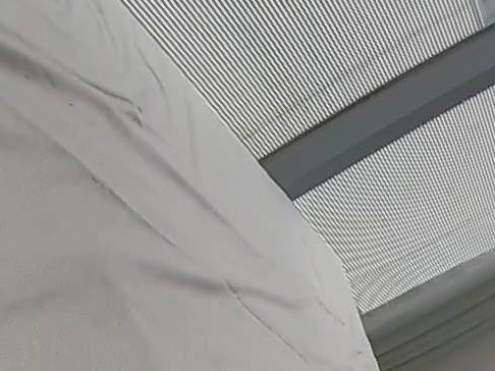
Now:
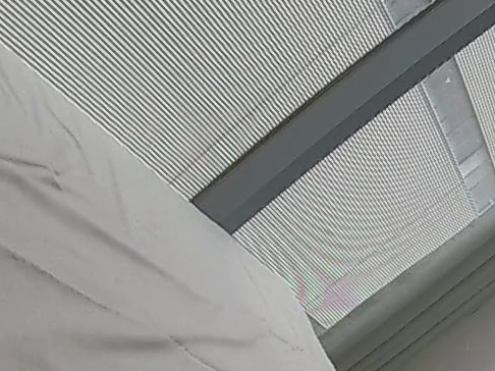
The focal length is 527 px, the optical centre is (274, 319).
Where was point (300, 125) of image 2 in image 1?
[376, 106]
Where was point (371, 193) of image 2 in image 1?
[433, 184]
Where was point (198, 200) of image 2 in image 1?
[264, 162]
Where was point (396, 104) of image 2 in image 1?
[471, 102]
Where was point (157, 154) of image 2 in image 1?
[230, 112]
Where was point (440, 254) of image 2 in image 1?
[491, 257]
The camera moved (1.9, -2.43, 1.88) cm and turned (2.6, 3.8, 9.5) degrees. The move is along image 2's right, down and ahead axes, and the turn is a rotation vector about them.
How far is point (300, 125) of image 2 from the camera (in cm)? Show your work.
Same point in image 1: (376, 106)
Lens distortion: too large to triangulate
Depth by eye: about 147.7 cm
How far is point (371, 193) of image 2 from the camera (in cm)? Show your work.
Same point in image 1: (433, 184)
Lens distortion: too large to triangulate
Depth by eye: about 169.9 cm
